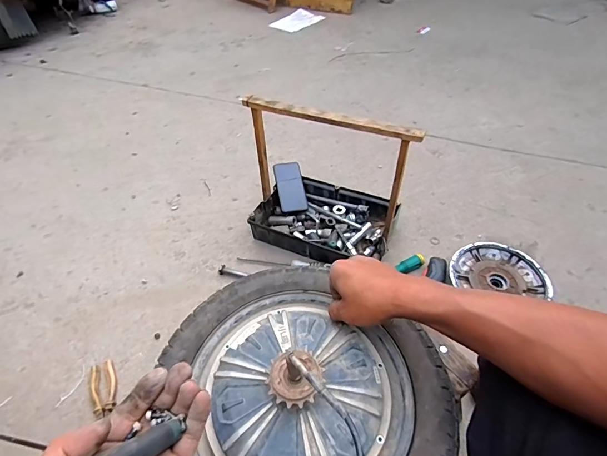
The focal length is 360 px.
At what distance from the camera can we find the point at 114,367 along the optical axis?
80.6 centimetres

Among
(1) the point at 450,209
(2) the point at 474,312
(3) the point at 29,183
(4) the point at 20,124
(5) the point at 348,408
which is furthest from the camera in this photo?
(4) the point at 20,124

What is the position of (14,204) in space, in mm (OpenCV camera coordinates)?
(-945, -77, 1184)

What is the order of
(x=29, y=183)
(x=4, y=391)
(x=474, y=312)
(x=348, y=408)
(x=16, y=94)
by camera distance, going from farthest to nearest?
(x=16, y=94), (x=29, y=183), (x=4, y=391), (x=348, y=408), (x=474, y=312)

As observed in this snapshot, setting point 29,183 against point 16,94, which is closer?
point 29,183

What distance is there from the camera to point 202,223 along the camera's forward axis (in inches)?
43.25

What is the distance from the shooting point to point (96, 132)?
1.426 m

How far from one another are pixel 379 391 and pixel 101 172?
1229 mm

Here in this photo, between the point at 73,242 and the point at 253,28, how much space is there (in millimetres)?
1547

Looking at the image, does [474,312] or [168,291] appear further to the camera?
[168,291]

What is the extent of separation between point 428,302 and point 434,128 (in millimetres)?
1151

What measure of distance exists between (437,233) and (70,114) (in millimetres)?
1533

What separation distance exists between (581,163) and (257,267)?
1.109 m

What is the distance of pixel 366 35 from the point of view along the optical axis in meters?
1.843

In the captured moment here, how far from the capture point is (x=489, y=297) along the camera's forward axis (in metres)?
0.361

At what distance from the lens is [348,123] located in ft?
2.388

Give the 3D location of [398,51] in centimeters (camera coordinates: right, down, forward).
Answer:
(46.6, -86.7, 177.8)

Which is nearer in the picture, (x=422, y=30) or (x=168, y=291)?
(x=168, y=291)

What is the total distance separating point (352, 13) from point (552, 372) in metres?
2.216

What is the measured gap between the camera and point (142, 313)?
0.899 m

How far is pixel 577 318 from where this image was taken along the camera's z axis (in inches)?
12.75

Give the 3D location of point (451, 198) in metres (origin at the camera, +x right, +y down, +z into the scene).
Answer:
(0.459, -0.093, 1.125)

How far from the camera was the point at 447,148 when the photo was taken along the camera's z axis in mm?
1255
